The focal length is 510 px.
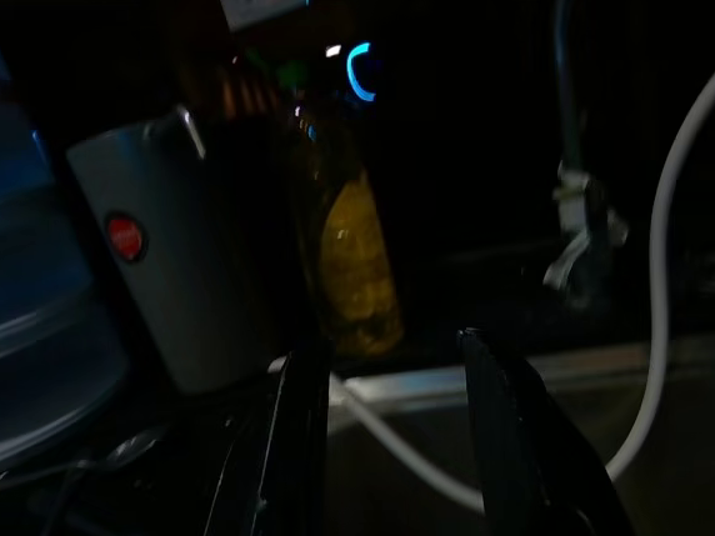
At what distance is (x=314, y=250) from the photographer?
45.9 centimetres

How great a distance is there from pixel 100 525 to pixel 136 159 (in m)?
0.26

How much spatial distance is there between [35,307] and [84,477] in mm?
157

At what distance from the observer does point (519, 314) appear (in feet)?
1.45

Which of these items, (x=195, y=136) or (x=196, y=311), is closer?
(x=195, y=136)

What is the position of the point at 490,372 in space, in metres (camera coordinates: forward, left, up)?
(0.090, -0.024, -0.019)

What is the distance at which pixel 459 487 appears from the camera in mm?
387

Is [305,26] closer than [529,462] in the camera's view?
No

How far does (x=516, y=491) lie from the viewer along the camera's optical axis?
0.236 feet

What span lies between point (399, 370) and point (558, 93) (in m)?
0.25

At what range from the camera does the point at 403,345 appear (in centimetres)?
45.6

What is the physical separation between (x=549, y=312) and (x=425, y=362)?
0.376 feet

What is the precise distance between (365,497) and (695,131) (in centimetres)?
34.4

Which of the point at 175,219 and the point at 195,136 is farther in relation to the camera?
the point at 175,219

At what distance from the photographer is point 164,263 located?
0.41 m

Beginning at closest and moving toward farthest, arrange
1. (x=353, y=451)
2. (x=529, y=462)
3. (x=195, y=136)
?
(x=529, y=462) < (x=195, y=136) < (x=353, y=451)

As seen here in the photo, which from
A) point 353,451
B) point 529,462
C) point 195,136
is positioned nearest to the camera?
point 529,462

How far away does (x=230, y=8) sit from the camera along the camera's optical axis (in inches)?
17.69

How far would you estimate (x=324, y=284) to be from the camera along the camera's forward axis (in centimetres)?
46.6

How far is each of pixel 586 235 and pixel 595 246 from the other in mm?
12

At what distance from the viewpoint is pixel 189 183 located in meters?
0.41

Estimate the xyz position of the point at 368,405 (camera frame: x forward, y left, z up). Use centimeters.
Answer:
(42.0, -0.9, -11.5)

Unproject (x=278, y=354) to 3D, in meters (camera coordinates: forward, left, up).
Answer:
(0.475, 0.075, -0.081)
